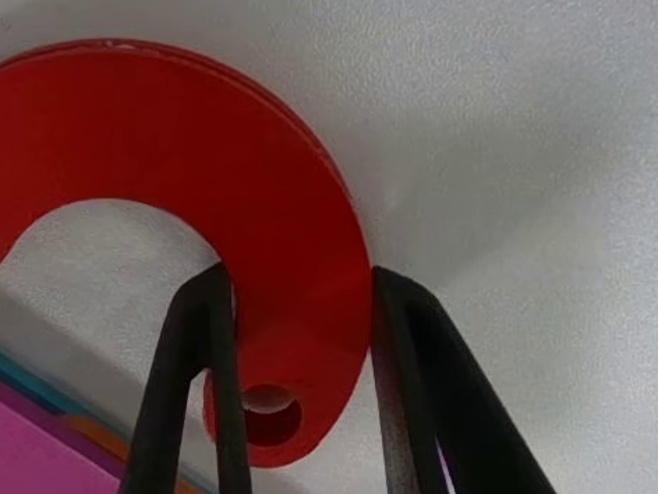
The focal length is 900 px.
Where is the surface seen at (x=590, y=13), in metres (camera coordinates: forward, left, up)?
(0.114, -0.031, 0.028)

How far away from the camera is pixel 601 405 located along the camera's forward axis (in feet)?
0.447

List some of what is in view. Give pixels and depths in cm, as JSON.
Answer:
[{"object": "pink strip", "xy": [25, 473], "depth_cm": 12.6}, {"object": "red curve", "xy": [138, 141], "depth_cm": 10.8}]

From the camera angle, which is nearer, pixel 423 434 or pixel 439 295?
pixel 423 434

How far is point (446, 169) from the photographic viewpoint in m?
0.121

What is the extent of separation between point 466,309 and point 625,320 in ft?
0.073

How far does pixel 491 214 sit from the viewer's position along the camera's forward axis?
0.124 metres

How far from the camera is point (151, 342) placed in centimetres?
13.0

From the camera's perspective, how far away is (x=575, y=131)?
0.394ft

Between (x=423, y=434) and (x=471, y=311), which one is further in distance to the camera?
(x=471, y=311)

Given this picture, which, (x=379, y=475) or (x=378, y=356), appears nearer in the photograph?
(x=378, y=356)

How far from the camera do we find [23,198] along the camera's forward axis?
4.45 inches

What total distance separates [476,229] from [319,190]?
0.078 ft

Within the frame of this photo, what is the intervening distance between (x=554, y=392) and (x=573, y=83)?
0.149 ft

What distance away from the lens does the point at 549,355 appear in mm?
133

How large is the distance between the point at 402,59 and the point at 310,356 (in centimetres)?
4.0

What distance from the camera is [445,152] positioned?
12.0 cm

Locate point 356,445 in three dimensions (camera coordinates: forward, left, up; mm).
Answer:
(138, -4, -31)
